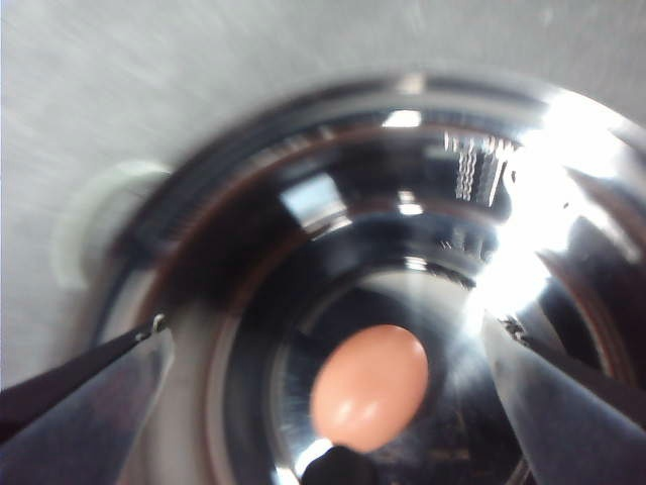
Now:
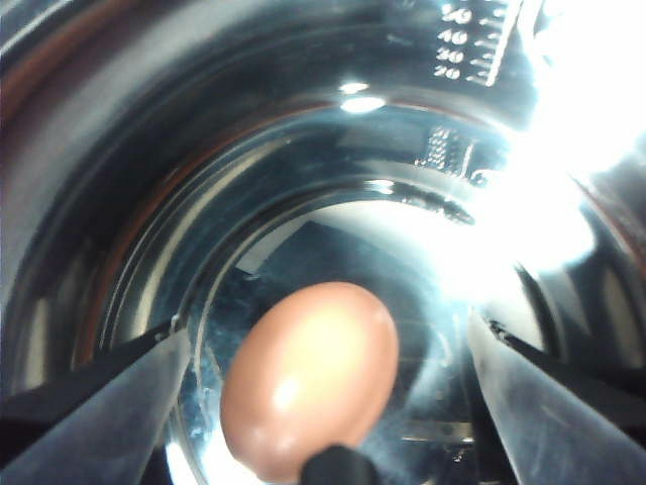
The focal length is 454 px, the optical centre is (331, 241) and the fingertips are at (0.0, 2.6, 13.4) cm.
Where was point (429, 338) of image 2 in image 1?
[449, 368]
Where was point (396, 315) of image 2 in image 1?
[426, 349]
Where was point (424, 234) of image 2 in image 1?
[446, 297]
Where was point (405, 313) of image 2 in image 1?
[432, 349]
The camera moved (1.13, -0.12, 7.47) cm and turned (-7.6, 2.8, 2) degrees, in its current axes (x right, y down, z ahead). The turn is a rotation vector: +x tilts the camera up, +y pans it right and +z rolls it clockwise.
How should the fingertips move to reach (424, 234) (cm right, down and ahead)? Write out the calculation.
In image 1: (446, 297)
Lens distortion: small
Corrected for the turn = (446, 297) rotated by (7.6, -2.8, -2) degrees = (423, 233)
Disparity in x = 423 - 424 = -1 px, too small to triangulate
Estimated depth: about 17.6 cm
Right of the camera = (x - centre x) * depth / focal length = (424 - 331) * 17.6 / 454 = 3.6 cm
Down from the camera = (y - centre y) * depth / focal length = (234 - 241) * 17.6 / 454 = -0.3 cm
From the fingertips = (right, down, depth) - fingertips = (3.6, -0.3, 17.6) - (0.0, 2.6, 13.4) = (3.6, -2.9, 4.2) cm
Would the fingertips close on that exact spot? no
